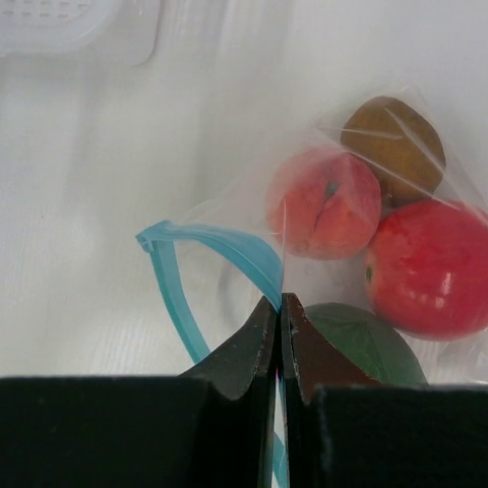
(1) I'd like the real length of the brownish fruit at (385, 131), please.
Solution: About 6.6 cm
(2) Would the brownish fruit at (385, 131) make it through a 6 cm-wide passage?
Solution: Yes
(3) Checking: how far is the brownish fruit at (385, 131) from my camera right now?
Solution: About 22.0 cm
